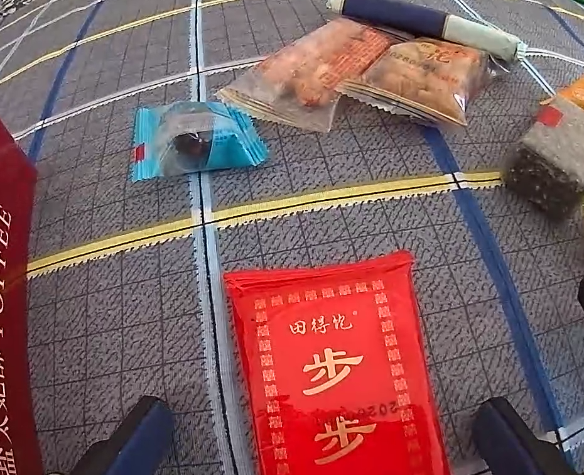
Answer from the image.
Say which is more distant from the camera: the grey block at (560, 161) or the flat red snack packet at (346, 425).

The grey block is more distant.

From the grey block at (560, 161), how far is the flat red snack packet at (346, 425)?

Estimated: 12.7 centimeters.

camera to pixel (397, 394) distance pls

It's about 9.7 centimeters away.

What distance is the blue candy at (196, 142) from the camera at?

Estimated at 14.5 centimeters.

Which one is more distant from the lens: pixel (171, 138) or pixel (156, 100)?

Pixel (156, 100), by depth.

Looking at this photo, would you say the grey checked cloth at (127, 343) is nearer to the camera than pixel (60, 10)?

yes

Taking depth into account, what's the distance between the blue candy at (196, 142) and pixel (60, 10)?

Best guess: 38.3 centimeters.

